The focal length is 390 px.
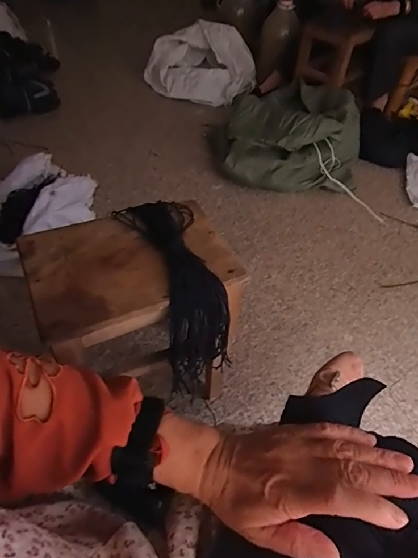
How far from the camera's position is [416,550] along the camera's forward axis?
0.264 meters

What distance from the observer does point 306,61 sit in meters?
1.588

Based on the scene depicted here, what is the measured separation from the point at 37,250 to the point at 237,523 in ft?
1.592

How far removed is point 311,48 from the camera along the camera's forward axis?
61.89 inches

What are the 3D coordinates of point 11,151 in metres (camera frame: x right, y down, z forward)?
(-0.711, -0.458, 1.399)

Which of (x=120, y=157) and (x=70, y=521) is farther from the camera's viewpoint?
(x=120, y=157)

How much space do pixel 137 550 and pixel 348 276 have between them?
103.3 cm

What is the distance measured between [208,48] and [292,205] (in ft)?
3.135

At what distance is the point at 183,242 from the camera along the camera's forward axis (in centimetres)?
64.1

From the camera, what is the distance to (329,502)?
0.260 meters

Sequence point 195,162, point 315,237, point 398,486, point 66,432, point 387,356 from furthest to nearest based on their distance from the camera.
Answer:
point 195,162, point 315,237, point 387,356, point 66,432, point 398,486

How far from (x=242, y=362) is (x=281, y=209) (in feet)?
1.998

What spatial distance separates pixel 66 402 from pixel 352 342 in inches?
34.74

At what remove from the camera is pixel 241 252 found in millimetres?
1215

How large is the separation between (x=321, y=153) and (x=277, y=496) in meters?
1.281

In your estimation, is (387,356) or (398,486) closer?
(398,486)

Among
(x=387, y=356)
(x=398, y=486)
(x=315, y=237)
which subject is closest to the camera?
(x=398, y=486)

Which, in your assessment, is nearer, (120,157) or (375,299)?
(375,299)

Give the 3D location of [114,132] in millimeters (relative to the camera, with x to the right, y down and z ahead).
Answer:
(-389, -604, 1600)

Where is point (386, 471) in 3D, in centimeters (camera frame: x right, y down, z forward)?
(13.1, 14.2, 28.7)

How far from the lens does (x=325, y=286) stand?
3.779 ft

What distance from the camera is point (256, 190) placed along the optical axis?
140.5 cm

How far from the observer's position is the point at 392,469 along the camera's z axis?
289 millimetres
